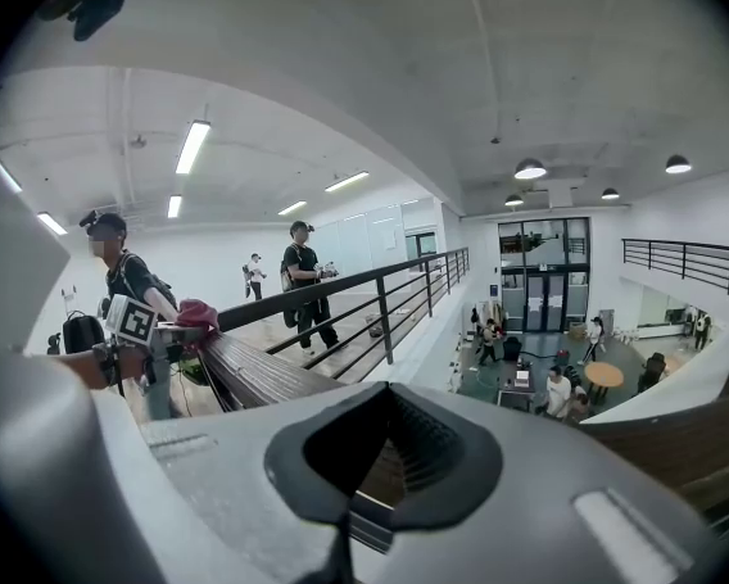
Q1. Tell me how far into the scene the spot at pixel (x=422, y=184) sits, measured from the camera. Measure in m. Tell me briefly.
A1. That's 2.66 metres.

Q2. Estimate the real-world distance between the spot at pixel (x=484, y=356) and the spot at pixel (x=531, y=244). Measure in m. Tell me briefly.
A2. The distance is about 4.37 metres.

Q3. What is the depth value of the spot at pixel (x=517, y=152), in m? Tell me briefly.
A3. It's about 3.23 metres away.

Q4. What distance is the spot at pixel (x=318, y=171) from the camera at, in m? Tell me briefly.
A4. Depth: 4.63 metres.

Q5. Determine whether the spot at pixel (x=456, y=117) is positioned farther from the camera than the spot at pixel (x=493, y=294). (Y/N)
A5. N

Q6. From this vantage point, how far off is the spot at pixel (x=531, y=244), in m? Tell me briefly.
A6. Depth: 5.31 metres.

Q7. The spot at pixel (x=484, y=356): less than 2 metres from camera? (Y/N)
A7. N

